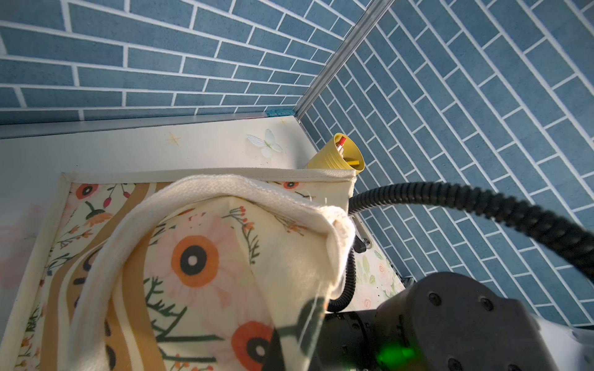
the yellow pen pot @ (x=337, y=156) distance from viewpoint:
0.517 meters
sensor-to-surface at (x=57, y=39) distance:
0.261 meters
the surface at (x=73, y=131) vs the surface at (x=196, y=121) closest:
the surface at (x=73, y=131)
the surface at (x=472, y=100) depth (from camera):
0.518 meters
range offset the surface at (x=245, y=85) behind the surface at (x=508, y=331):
0.425 meters
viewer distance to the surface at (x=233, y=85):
0.505 meters
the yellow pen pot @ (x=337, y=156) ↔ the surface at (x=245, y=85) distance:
0.289 meters
